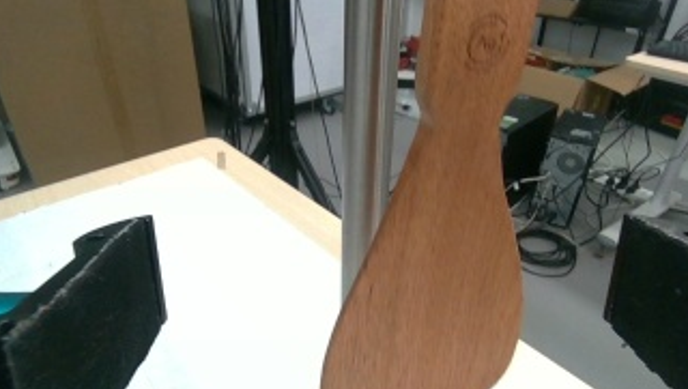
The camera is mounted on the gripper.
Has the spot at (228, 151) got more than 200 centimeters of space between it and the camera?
no
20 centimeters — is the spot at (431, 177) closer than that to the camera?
yes
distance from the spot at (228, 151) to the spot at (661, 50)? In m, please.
about 1.243 meters
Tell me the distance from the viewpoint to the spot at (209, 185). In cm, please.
about 68.7 centimeters
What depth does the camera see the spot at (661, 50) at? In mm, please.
about 1330 millimeters
